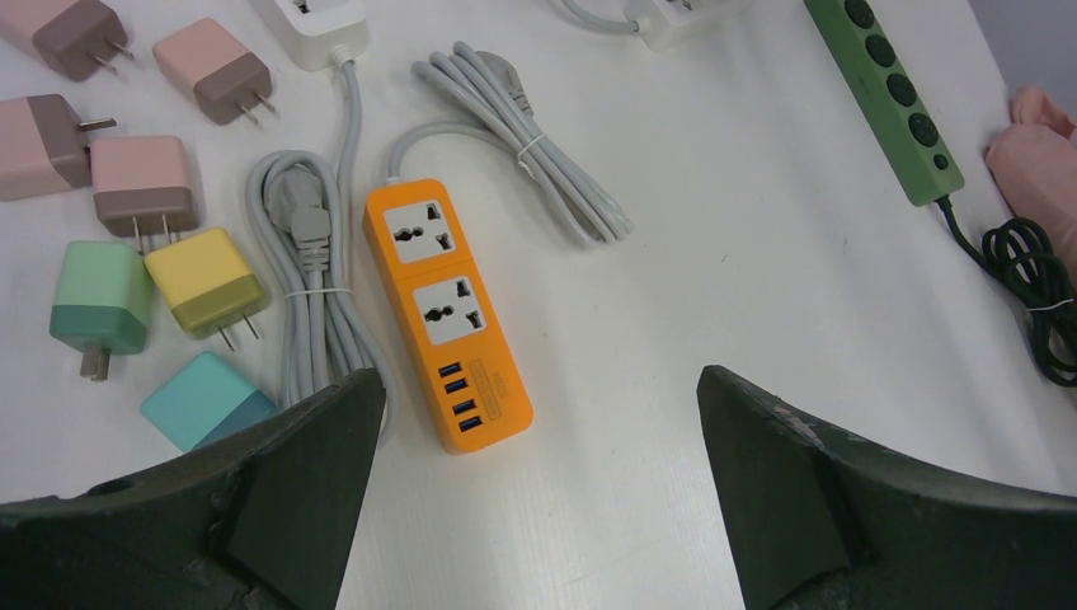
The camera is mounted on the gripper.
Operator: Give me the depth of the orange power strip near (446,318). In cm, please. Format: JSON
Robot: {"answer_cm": 30.7}
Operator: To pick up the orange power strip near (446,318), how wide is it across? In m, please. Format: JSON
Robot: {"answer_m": 0.051}
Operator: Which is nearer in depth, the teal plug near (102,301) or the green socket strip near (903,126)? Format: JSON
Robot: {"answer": "teal plug"}
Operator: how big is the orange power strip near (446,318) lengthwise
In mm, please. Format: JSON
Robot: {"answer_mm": 156}
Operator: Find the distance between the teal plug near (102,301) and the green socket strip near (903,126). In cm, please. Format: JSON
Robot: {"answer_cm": 62.8}
